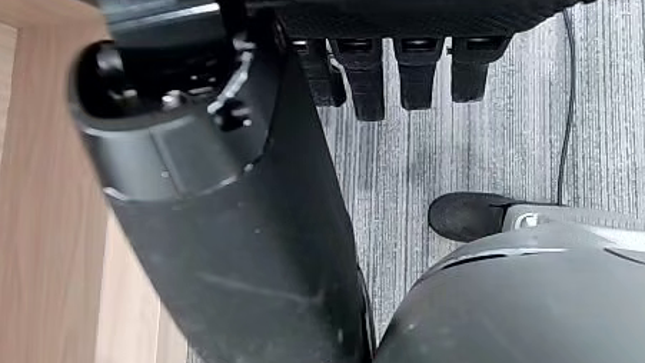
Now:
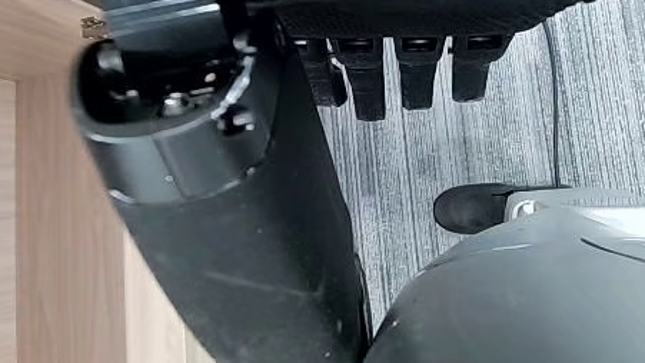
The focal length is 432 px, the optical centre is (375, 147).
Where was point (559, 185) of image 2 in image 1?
[560, 203]
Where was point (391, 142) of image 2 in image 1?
[390, 140]
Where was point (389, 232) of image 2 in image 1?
[381, 229]
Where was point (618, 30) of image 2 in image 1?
[636, 57]
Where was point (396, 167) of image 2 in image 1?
[396, 166]
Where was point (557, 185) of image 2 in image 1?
[557, 202]
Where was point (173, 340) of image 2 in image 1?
[148, 312]
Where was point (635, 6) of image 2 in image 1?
out of view
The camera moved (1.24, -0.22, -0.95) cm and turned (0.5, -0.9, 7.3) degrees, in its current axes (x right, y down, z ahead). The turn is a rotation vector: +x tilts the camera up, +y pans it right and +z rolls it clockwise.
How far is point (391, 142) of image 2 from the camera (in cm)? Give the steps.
Match in image 1: (390, 140)
Lens distortion: small
With the camera's turn undone = (390, 140) rotated by (-0.5, 0.9, -7.3) degrees = (396, 141)
Parallax in x = 396 - 391 = 5 px, too small to triangulate
Depth ≈ 61.4 cm
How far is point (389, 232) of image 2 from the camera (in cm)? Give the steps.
Match in image 1: (381, 229)
Lens distortion: small
With the camera's turn undone = (381, 229) rotated by (-0.5, 0.9, -7.3) degrees = (398, 231)
Parallax in x = 398 - 389 = 9 px, too small to triangulate
Depth ≈ 60.6 cm
